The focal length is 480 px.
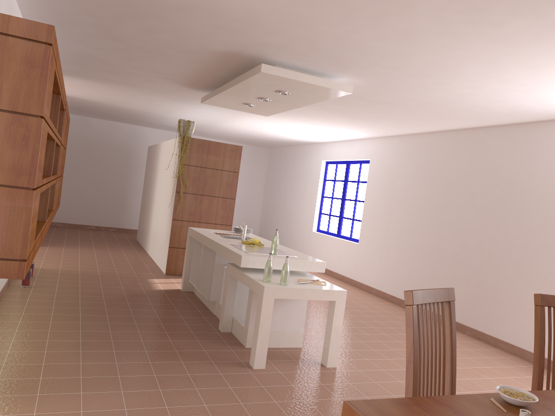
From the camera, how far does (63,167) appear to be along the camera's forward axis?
20.7 feet

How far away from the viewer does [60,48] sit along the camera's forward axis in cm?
473

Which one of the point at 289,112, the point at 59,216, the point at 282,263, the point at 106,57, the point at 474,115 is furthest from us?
the point at 59,216

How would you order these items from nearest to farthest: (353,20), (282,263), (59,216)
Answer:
(353,20) → (282,263) → (59,216)

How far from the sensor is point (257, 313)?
375 centimetres

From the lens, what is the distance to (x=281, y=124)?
7854 mm

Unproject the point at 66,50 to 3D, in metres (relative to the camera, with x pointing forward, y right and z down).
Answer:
(4.78, -2.10, -1.57)

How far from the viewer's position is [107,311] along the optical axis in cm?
470

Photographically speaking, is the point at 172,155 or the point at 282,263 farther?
the point at 172,155

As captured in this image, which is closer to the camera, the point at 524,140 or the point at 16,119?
the point at 16,119

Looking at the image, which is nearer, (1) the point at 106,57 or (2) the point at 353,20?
(2) the point at 353,20

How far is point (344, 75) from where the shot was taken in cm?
431

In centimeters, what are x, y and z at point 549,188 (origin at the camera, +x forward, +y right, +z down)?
(494, 280, -20)

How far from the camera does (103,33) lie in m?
4.01

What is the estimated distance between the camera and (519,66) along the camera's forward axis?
345cm

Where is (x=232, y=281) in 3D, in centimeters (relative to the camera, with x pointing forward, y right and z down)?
(453, -42, 70)

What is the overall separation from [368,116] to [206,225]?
9.11 ft

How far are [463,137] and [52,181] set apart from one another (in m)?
4.82

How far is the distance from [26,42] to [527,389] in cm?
439

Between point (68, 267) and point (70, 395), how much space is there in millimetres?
3980

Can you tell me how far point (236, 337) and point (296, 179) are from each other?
6.53 metres

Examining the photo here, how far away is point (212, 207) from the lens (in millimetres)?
7064

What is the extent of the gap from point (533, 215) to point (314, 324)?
2.60 m
